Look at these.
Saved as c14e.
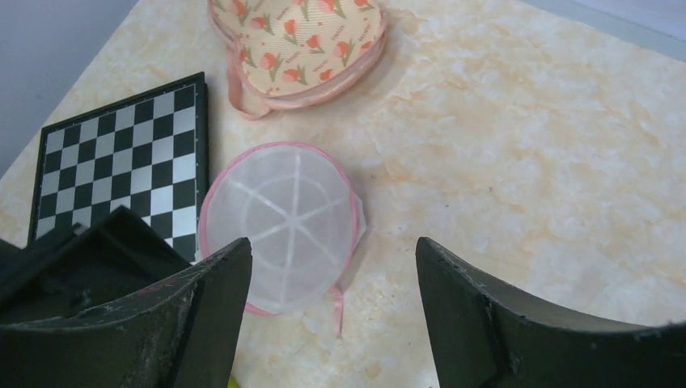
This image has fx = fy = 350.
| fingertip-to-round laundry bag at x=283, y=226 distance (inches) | 6.9 |
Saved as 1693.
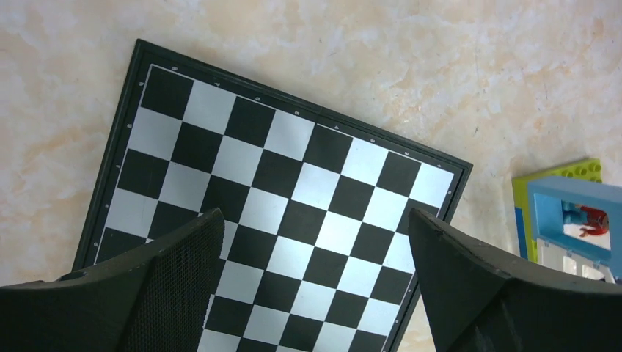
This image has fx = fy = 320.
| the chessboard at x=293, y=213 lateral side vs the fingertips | left |
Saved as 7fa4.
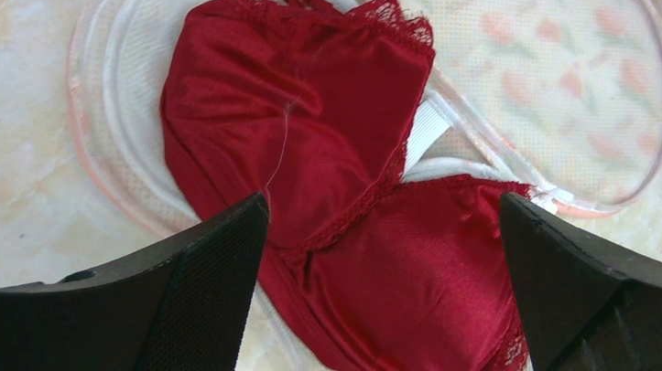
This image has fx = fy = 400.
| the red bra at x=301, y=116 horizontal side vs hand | left |
